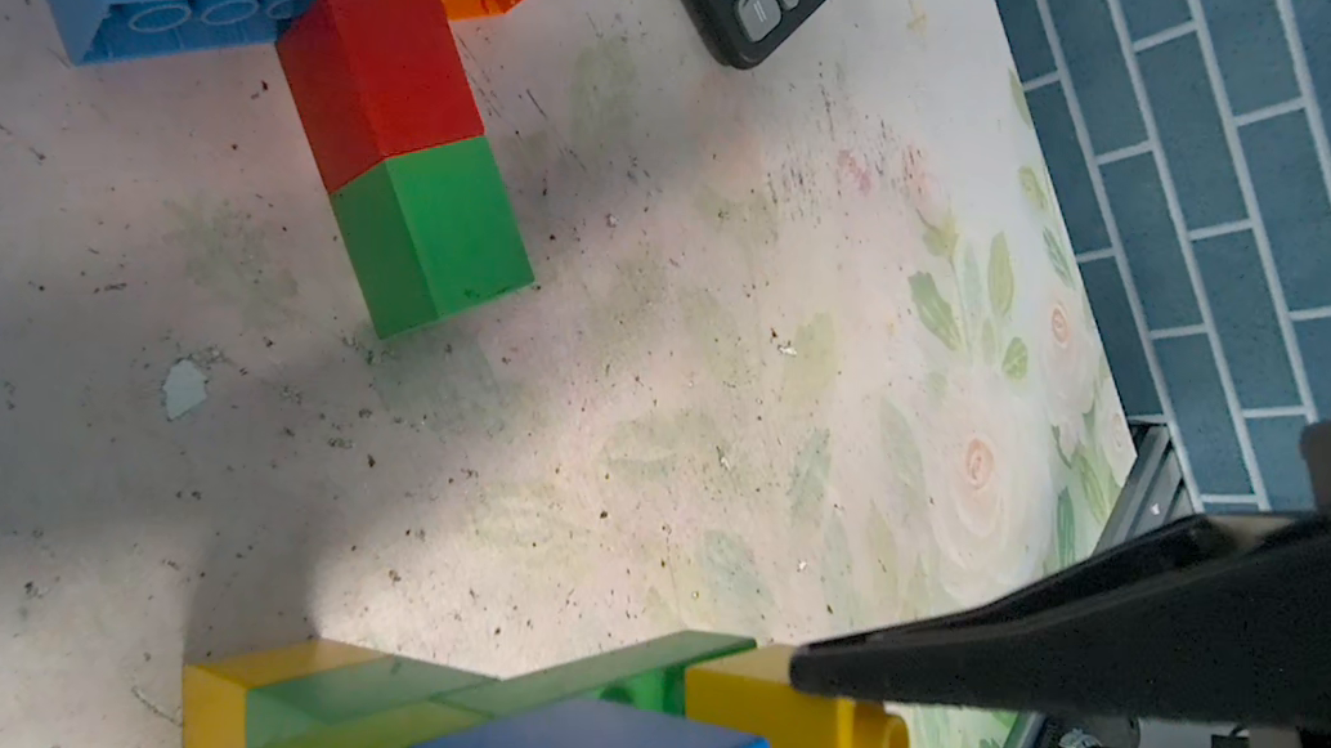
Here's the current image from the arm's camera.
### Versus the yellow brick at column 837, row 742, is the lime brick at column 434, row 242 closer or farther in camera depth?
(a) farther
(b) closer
a

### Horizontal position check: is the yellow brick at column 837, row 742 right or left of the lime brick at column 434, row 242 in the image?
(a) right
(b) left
a

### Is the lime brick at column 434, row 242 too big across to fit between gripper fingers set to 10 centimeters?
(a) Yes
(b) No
b

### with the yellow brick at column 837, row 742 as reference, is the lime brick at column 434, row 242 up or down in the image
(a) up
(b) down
a

